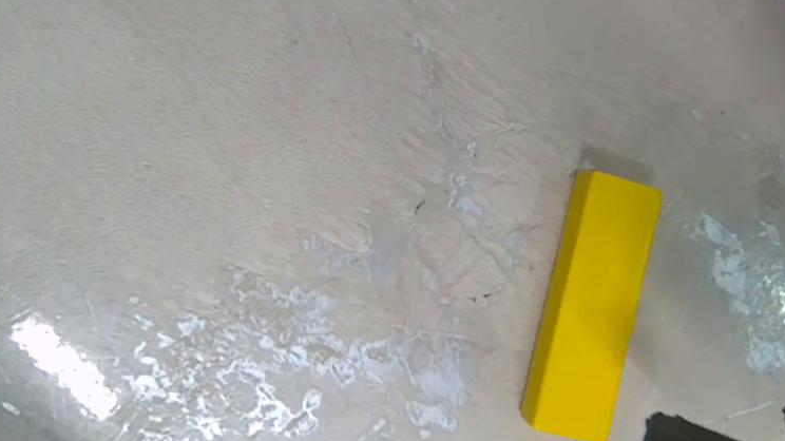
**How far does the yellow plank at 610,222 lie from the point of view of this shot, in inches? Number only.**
10.1

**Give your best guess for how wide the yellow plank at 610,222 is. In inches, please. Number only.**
1.3

